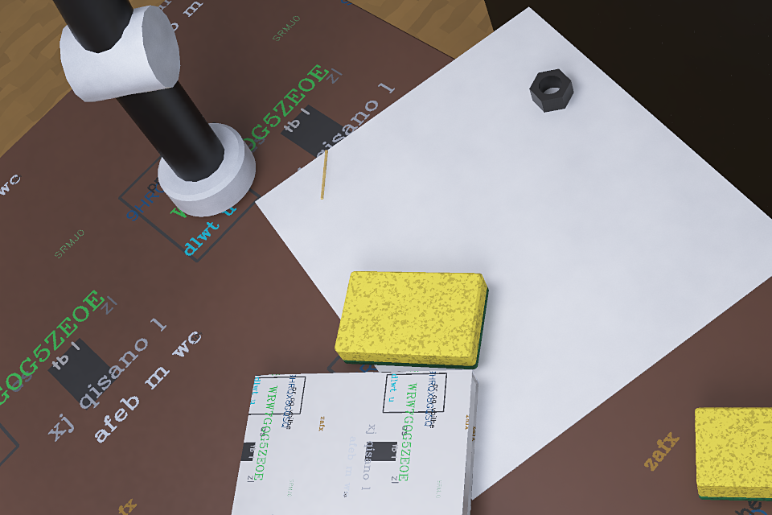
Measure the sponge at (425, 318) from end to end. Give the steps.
True size ≈ 11.6 cm
Edges: (342, 315), (483, 321)
Apparent size = √((483 - 342)² + (321 - 315)²) = 141 px
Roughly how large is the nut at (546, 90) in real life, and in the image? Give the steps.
True size ≈ 3.6 cm
Edges: (531, 94), (572, 86)
Apparent size = √((572 - 531)² + (94 - 86)²) = 42 px
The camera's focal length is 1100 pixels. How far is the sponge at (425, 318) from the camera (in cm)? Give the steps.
Depth = focal length × true size / apparent size = 1100 × 11.6 / 141 = 90.5 cm
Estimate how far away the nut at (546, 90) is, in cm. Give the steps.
Depth = focal length × true size / apparent size = 1100 × 3.6 / 42 = 94.3 cm
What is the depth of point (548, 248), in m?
0.903
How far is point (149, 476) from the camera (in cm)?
90.4
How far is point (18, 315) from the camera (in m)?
1.031
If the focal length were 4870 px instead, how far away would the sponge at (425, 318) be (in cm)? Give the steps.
Depth = focal length × true size / apparent size = 4870 × 11.6 / 141 = 400.7 cm
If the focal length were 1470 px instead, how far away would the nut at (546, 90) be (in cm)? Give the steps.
Depth = focal length × true size / apparent size = 1470 × 3.6 / 42 = 126.0 cm
